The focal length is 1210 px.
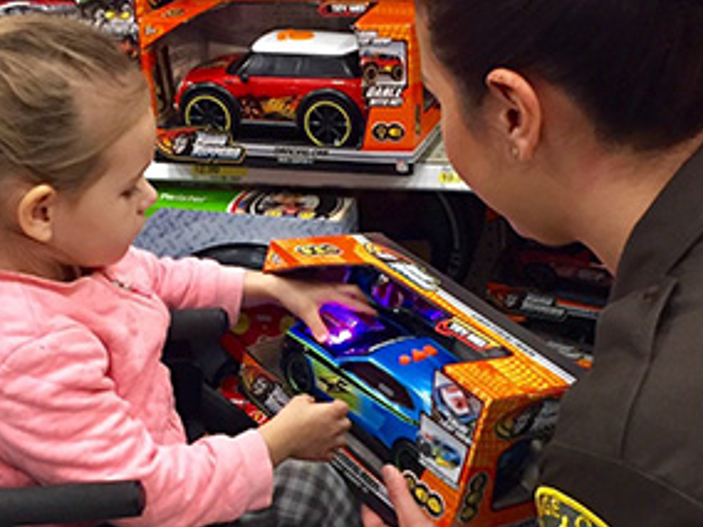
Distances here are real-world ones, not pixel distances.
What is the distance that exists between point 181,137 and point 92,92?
1.85ft

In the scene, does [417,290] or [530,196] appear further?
[417,290]

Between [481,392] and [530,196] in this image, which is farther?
[481,392]

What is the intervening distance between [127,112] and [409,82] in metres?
0.51

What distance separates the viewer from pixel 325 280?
1.51 meters

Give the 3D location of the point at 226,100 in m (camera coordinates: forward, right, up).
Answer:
(1.71, -0.18, 0.23)

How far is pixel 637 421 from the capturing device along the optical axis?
0.81m

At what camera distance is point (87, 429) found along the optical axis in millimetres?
1181

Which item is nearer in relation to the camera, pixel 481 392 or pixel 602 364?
pixel 602 364

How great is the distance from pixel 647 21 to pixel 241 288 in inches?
30.7

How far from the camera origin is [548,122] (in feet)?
3.01

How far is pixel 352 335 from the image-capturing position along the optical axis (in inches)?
57.0

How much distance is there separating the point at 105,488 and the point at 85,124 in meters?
0.35

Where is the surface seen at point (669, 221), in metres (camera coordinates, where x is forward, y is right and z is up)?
(0.93, 0.24, 0.03)

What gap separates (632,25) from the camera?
2.79ft

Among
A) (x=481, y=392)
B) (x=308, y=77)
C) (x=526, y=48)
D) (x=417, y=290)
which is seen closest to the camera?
(x=526, y=48)

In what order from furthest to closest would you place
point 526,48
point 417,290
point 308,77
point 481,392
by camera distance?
point 308,77, point 417,290, point 481,392, point 526,48

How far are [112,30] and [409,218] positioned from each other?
0.65 m

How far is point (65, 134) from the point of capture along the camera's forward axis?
3.89 feet

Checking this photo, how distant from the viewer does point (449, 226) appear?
1959 millimetres

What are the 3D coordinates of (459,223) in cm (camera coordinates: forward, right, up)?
(195, 17, 6)

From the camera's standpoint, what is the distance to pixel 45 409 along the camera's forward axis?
117 cm

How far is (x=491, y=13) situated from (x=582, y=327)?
1.03 m
